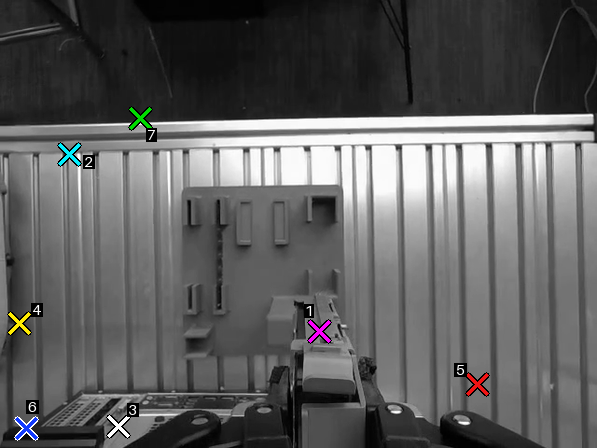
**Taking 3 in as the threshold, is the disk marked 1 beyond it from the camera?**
yes

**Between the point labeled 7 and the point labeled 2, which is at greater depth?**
the point labeled 7

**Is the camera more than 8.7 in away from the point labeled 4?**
yes

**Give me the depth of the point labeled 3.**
about 15.3 in

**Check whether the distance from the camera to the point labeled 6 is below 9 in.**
no

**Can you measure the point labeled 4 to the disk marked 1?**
about 19.2 in

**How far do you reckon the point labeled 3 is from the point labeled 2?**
about 13.3 in

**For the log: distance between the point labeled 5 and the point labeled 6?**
about 20.3 in

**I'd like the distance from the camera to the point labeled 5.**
about 18.9 in

